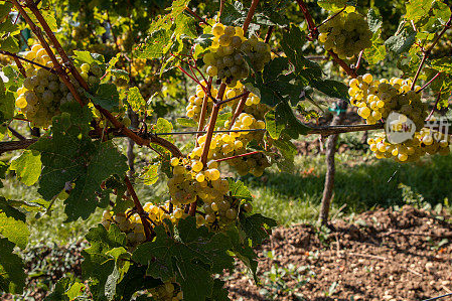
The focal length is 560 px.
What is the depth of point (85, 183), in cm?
63.9
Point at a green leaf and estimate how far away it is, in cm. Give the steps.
Pixel: (76, 163)
Edge pixels: (72, 105), (85, 216)
Size in pixels = √((85 - 72)² + (216 - 105)²) = 112 px
Real size ≈ 13.0 cm
Depth = focal length × real size / size in pixels = 560 × 13.0 / 112 = 65.0 cm
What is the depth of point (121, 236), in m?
0.819
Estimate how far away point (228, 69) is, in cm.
69.9
